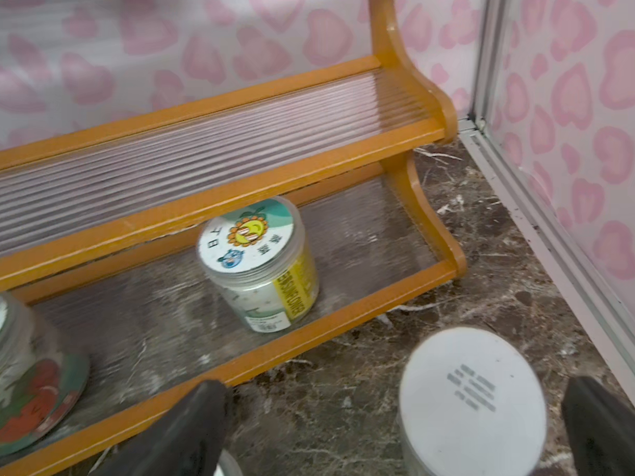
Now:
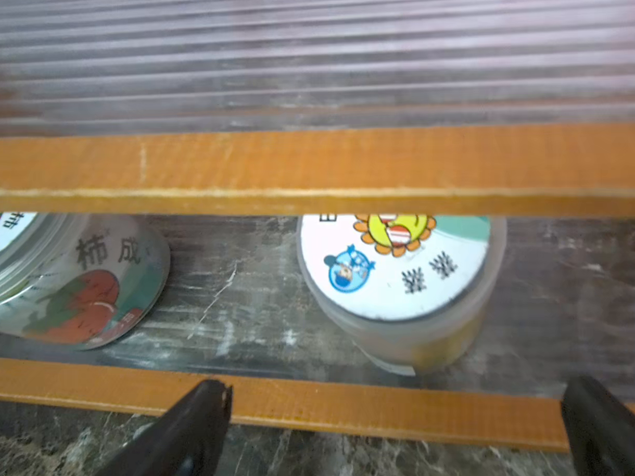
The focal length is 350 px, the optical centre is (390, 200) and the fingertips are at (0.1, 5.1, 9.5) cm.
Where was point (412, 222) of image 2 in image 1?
[257, 229]
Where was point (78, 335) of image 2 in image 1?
[30, 423]
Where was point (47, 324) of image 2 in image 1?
[7, 414]
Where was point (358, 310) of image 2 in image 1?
[241, 270]
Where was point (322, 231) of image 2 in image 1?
[212, 250]
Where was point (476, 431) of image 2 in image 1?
[329, 328]
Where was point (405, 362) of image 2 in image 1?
[278, 309]
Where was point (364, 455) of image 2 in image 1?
[276, 388]
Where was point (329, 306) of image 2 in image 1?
[225, 279]
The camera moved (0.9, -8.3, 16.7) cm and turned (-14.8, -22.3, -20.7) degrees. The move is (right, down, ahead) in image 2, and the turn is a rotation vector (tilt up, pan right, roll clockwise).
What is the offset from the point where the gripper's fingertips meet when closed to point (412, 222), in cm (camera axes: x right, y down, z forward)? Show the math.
In image 1: (257, 229)
Lens distortion: small
Corrected for the turn = (257, 229) rotated by (14.8, 22.3, 20.7) degrees = (410, 117)
Disparity in y = 117 - 222 = -105 px
Pixels from centre = 117 - 200 = -83 px
Depth = (focal length * move down - pixels from centre * move ahead) / disparity = (350 * (-8.3) - (-83) * 16.7) / (-105) = (-2905 - (-1386.1)) / (-105) = -1518.9 / (-105) = 14.5 cm
Right of the camera = (x - centre x) * depth / focal length = (412 - 390) * 14.5 / 350 = 0.9 cm
Down from the camera = (y - centre y) * depth / focal length = (222 - 200) * 14.5 / 350 = 0.9 cm
Offset = (right, down, depth) - fingertips = (0.9, 0.9, 14.5) - (0.1, 5.1, 9.5) = (0.8, -4.2, 5.0) cm
Between the fingers? no
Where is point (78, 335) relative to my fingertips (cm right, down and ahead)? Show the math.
In image 1: (30, 423)
Lens distortion: small
Corrected for the turn = (30, 423) rotated by (14.8, 22.3, 20.7) degrees = (227, 200)
Disparity in x = 227 - 78 = 149 px
Pixels from centre = 227 - 390 = -163 px
Depth = (focal length * move right - pixels from centre * move ahead) / disparity = (350 * 0.9 - (-163) * 16.7) / 149 = (315 - (-2722.1)) / 149 = 3037.1 / 149 = 20.4 cm
Right of the camera ≈ -18.3 cm
Down from the camera ≈ 7.4 cm
Offset = (right, down, depth) - fingertips = (-18.3, 7.4, 20.4) - (0.1, 5.1, 9.5) = (-18.4, 2.3, 10.9) cm
Between the fingers? no
